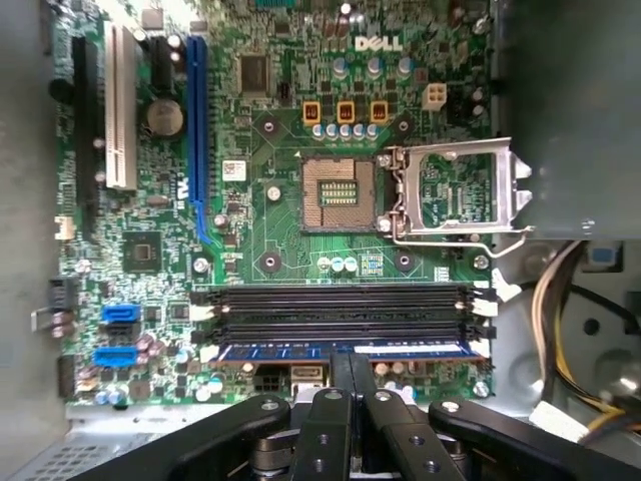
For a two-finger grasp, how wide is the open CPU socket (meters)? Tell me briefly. I'd put it at 0.041 m.
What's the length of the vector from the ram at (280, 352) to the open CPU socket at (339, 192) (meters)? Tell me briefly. That's roughly 0.092 m.
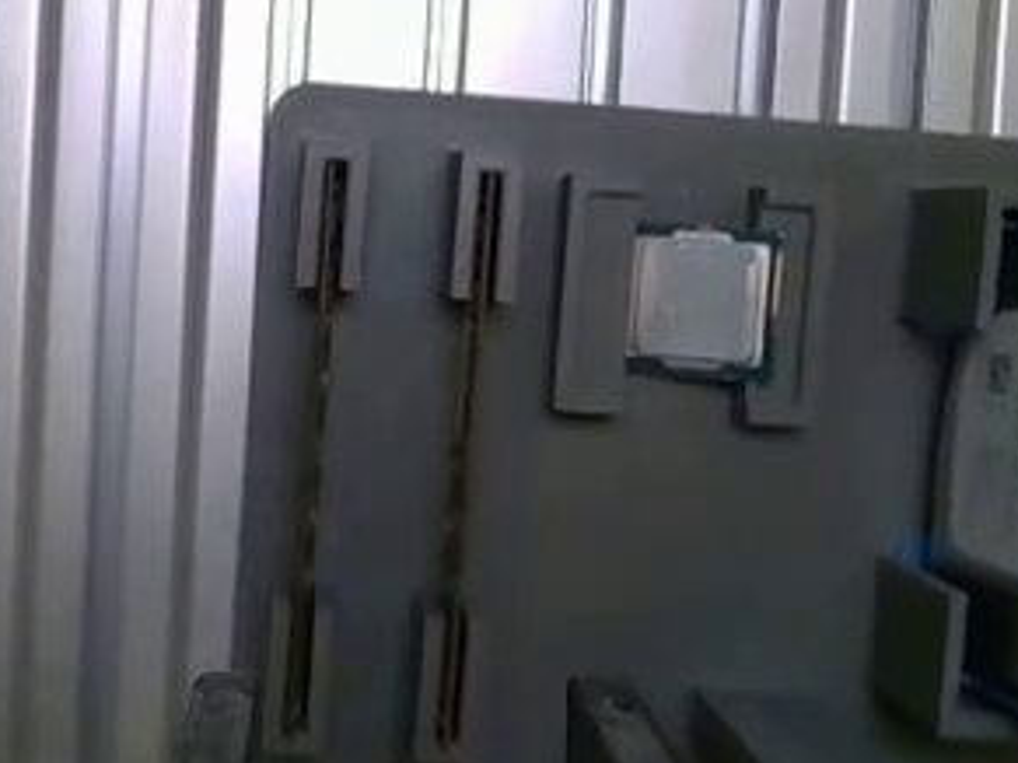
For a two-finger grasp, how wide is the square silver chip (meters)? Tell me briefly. I'd put it at 0.033 m.
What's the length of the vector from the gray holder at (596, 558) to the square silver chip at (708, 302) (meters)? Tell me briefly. That's roughly 0.069 m.
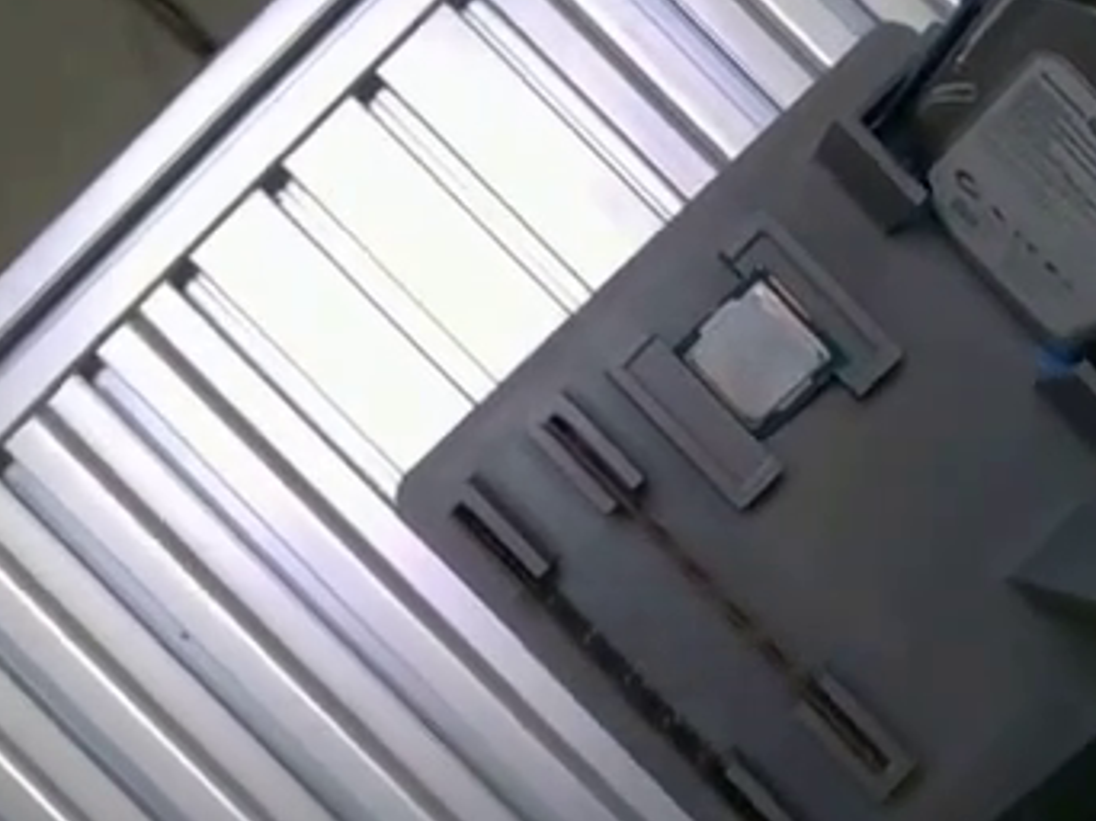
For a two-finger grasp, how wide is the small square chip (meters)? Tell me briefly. I'd put it at 0.034 m.
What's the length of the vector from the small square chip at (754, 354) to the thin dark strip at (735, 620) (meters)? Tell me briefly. That's roughly 0.077 m.
